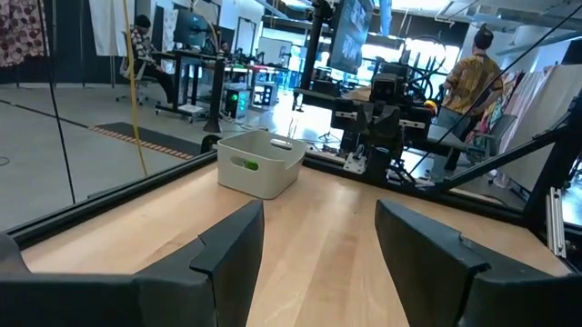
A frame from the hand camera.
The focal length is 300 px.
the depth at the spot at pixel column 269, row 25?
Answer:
192.5 in
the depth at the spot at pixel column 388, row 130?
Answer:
21.5 in
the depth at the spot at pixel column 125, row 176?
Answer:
94.1 in
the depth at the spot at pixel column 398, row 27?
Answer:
196.3 in
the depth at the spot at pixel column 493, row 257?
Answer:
2.5 in
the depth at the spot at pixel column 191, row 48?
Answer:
171.8 in
